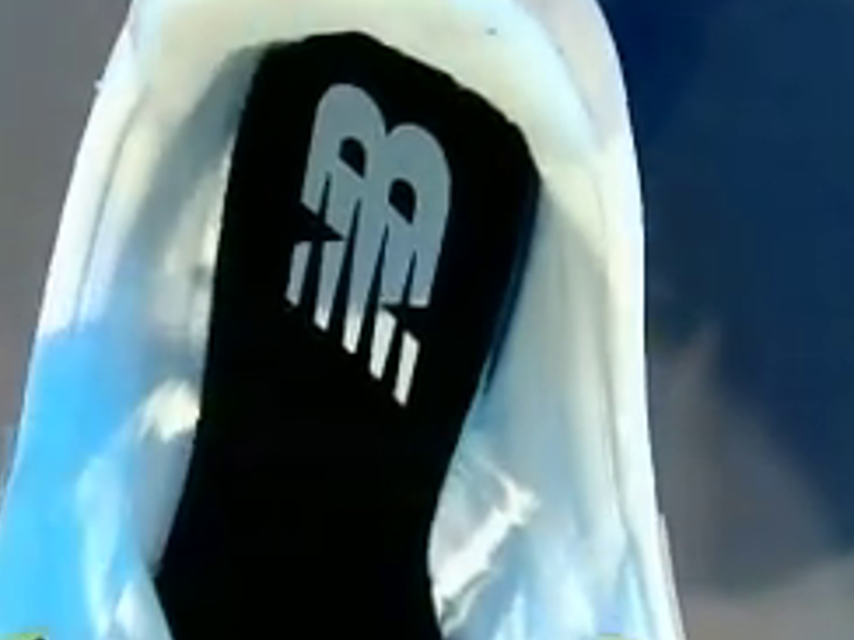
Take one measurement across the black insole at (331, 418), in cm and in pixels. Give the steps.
Physical size ≈ 5.4 cm
Edges: (201, 397), (460, 439)
Apparent size = √((460 − 201)² + (439 − 397)²) = 262 px
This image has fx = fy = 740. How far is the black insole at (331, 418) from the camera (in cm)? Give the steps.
Depth = focal length × physical size ÷ apparent size = 740 × 5.4 ÷ 262 = 15.3 cm
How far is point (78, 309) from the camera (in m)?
0.119
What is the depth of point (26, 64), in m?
0.176
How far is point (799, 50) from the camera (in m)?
0.150
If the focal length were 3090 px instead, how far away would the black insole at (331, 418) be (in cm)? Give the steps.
Depth = focal length × physical size ÷ apparent size = 3090 × 5.4 ÷ 262 = 63.7 cm
